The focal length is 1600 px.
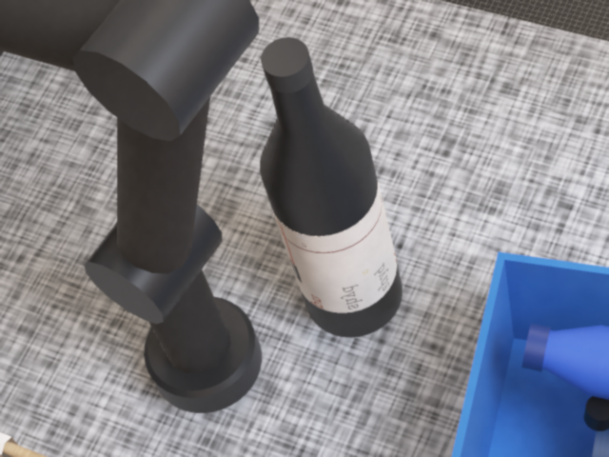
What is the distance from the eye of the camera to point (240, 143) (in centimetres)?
132.2

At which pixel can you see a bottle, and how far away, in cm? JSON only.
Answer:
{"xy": [326, 202], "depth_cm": 105.2}

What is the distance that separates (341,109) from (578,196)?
21.2 cm

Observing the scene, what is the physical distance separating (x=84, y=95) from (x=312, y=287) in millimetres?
333

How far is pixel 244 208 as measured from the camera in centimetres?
128.9

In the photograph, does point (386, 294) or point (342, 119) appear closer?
point (342, 119)

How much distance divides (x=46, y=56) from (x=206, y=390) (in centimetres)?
40.5

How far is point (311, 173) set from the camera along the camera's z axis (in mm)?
1039

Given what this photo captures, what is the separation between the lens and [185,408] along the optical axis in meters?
1.194

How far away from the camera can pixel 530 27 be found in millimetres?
1335

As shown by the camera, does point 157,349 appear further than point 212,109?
No

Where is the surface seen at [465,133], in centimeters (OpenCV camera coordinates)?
(13.0, -7.6, 129.0)

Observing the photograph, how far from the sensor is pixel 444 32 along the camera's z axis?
1.346 m

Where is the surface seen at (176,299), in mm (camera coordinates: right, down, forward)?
(-85, 47, 1064)

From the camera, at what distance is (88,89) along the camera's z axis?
807 mm

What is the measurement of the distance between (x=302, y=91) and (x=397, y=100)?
341 millimetres

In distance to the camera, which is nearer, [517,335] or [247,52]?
[517,335]

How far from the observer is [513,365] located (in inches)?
46.21
